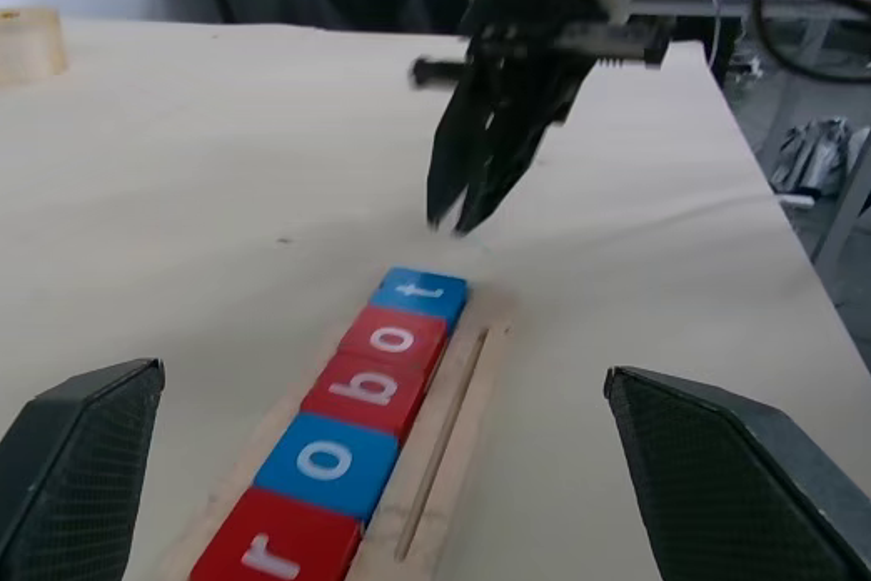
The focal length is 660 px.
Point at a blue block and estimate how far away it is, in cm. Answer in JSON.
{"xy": [327, 463], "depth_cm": 16.7}
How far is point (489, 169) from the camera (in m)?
0.261
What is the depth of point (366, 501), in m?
0.157
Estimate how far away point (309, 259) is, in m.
0.278
